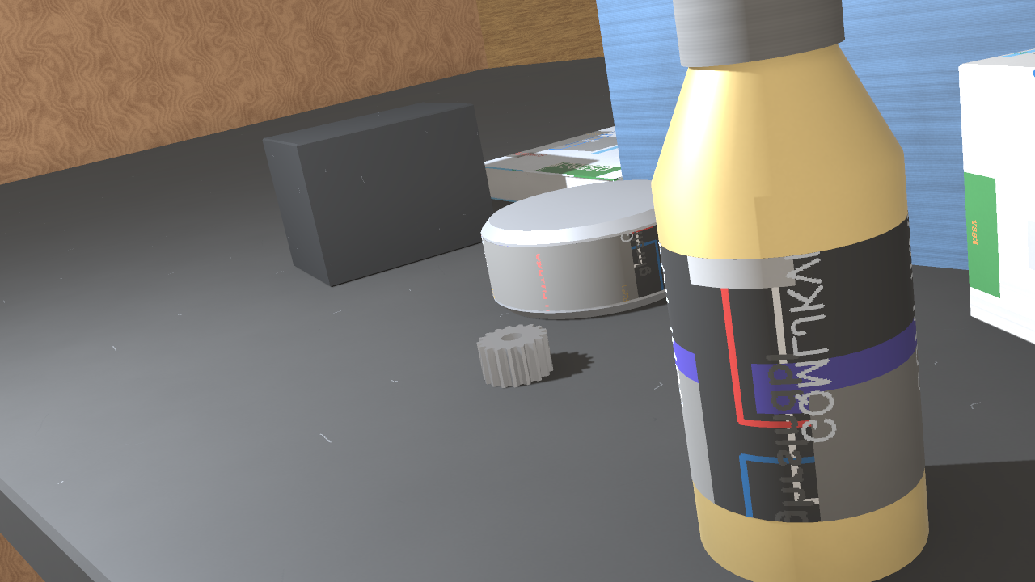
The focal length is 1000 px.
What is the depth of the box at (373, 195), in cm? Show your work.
True size ≈ 11.0 cm
Endpoints: (281, 216), (485, 170)
Size in the image = sqrt((485 - 281)^2 + (216 - 170)^2) = 209 px
Distance from the camera = focal length * true size / size in the image = 1000 * 11.0 / 209 = 52.6 cm
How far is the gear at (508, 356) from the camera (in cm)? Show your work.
True size ≈ 2.2 cm
Endpoints: (481, 362), (549, 349)
Size in the image = sqrt((549 - 481)^2 + (362 - 349)^2) = 69 px
Distance from the camera = focal length * true size / size in the image = 1000 * 2.2 / 69 = 31.9 cm
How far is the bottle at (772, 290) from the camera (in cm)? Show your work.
True size ≈ 4.5 cm
Endpoints: (666, 298), (912, 281)
Size in the image = sqrt((912 - 666)^2 + (298 - 281)^2) = 247 px
Distance from the camera = focal length * true size / size in the image = 1000 * 4.5 / 247 = 18.2 cm
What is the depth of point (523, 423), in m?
0.29
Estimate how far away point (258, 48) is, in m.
1.52
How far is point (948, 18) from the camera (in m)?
0.33
